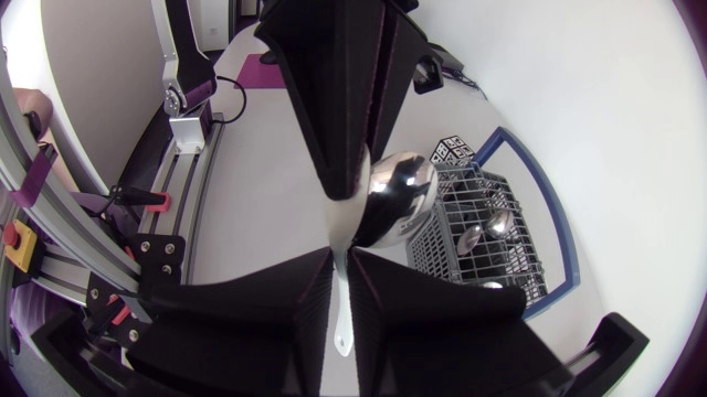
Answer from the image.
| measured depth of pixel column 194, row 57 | 29.1 cm |
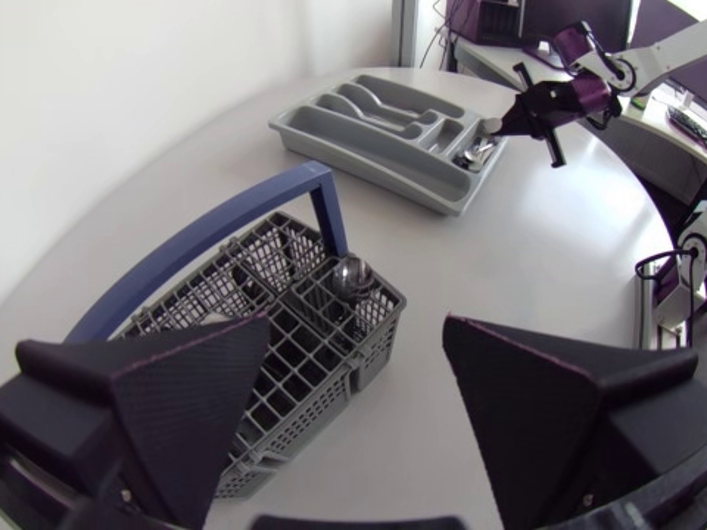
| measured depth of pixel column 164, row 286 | 39.4 cm |
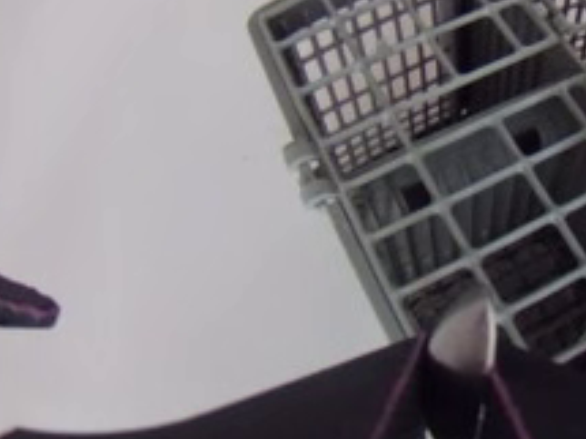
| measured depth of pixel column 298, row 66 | 16.6 cm |
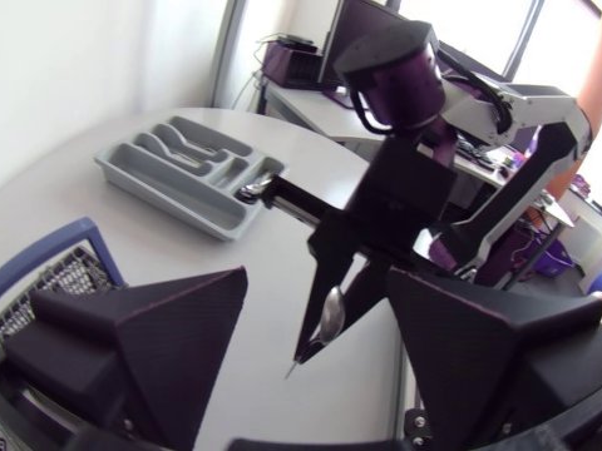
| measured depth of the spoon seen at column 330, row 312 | 14.1 cm |
